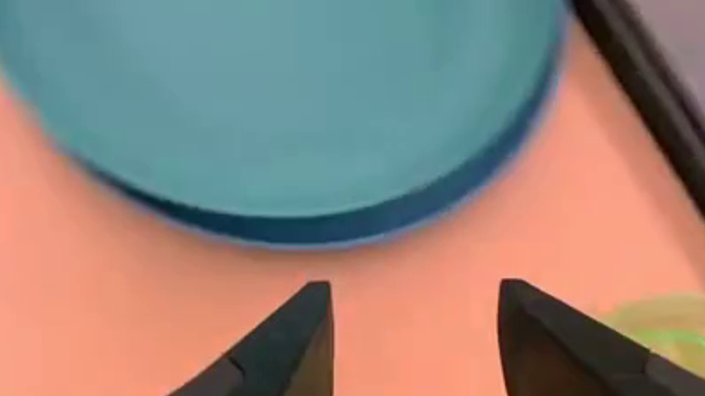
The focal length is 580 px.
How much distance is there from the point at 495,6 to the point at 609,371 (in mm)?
249

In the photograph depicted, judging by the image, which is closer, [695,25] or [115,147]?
[115,147]

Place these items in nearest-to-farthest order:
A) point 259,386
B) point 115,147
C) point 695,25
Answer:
point 259,386, point 115,147, point 695,25

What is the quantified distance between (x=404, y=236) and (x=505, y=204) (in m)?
0.054

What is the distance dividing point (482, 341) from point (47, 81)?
21.7 cm

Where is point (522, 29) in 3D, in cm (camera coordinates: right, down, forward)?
(8.1, -8.0, 27.7)

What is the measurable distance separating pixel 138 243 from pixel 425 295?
129 mm

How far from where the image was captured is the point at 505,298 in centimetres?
10.0

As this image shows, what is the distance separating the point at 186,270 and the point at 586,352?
0.202 metres

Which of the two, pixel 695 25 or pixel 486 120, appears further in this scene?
pixel 695 25

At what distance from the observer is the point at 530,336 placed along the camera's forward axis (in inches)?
3.42

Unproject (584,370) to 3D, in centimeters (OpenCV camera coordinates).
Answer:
(2.9, 2.2, 7.1)

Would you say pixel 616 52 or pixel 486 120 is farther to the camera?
pixel 616 52

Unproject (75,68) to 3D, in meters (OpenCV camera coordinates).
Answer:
(-0.117, -0.054, 0.246)

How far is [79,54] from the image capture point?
0.817 feet

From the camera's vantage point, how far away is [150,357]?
0.237 meters

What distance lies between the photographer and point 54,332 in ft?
0.765

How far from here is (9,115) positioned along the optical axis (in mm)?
251

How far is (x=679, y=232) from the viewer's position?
295mm

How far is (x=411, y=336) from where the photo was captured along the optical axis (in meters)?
0.258

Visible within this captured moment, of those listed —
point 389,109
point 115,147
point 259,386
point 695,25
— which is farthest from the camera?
point 695,25

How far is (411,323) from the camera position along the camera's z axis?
0.852ft

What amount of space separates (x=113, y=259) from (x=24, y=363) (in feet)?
0.173
